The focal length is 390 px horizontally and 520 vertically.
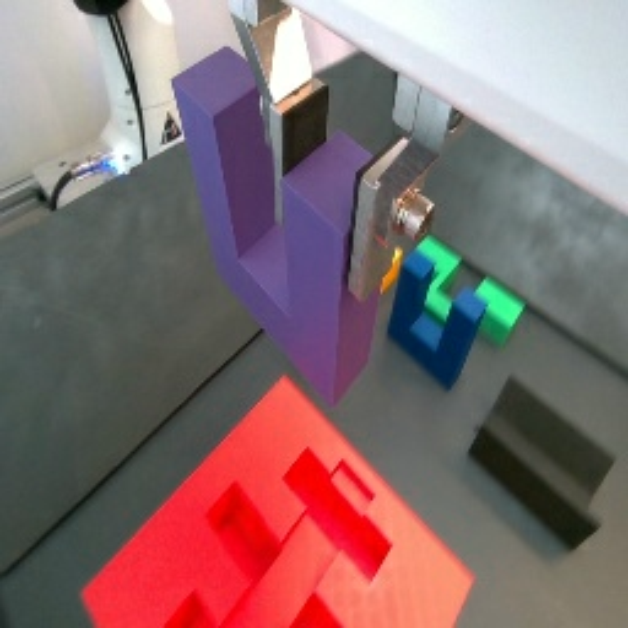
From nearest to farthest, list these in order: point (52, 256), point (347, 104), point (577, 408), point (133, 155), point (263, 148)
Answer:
point (263, 148) → point (52, 256) → point (577, 408) → point (133, 155) → point (347, 104)

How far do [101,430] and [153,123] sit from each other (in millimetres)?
325

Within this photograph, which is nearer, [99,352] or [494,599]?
[494,599]

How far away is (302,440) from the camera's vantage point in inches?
15.20

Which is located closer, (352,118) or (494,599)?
(494,599)

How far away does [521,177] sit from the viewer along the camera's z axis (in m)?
0.586

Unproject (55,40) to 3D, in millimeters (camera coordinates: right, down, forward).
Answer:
(-447, -369, 677)

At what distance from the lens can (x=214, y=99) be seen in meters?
0.165

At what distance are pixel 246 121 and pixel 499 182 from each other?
0.547 m

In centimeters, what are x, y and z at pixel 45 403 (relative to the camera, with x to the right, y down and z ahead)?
(-26.1, 6.5, 38.1)

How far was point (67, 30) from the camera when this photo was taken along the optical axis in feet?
2.243

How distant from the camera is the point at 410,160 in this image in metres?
0.113

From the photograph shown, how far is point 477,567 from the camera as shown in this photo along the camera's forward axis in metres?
0.380

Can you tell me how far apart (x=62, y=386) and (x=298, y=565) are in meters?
0.271

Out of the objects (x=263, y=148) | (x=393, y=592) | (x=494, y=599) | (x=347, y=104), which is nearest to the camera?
(x=263, y=148)

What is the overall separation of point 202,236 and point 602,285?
1.789ft

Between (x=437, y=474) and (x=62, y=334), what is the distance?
0.417 m

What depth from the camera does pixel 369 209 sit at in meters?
0.116

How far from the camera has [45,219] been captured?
386 mm

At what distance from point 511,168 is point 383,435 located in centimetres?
38.7

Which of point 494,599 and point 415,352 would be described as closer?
point 494,599

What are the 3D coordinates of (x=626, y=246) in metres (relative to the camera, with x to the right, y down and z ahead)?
(0.437, -0.072, 0.520)

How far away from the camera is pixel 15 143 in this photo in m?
0.696
